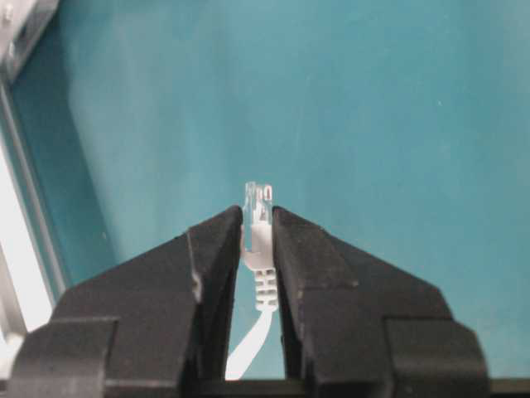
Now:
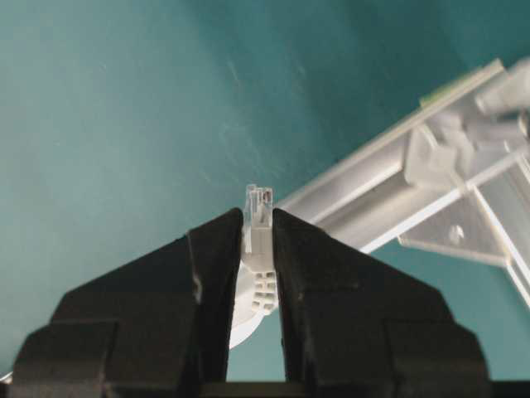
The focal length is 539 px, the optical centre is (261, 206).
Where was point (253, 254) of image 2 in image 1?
moved
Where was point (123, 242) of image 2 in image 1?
out of view
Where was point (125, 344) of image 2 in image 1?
on the gripper
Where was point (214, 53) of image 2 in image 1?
out of view
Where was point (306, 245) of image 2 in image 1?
on the gripper
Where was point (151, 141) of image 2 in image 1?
out of view
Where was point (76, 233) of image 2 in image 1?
out of view
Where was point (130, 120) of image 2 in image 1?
out of view
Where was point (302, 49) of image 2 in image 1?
out of view
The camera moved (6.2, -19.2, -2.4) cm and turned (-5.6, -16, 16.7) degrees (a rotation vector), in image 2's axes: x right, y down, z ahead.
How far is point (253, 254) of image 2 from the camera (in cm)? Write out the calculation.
In image 1: it moved, so can't triangulate
Estimated depth ~ 15.8 cm
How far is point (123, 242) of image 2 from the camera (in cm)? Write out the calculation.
In image 1: out of view, so can't triangulate
Estimated depth ~ 23.0 cm
